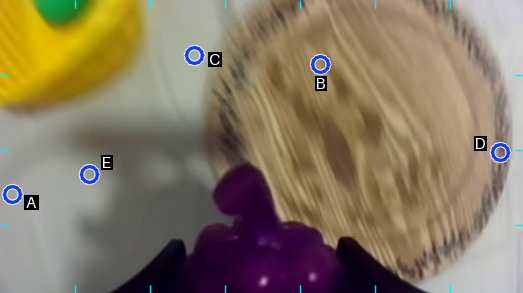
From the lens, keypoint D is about 12.6 inches away.
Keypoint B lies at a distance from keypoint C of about 5.2 inches.
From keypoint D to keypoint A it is 23.7 inches.
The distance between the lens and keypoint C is 13.2 inches.
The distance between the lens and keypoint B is 13.3 inches.
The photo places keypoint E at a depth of 13.1 inches.
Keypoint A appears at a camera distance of 12.8 inches.
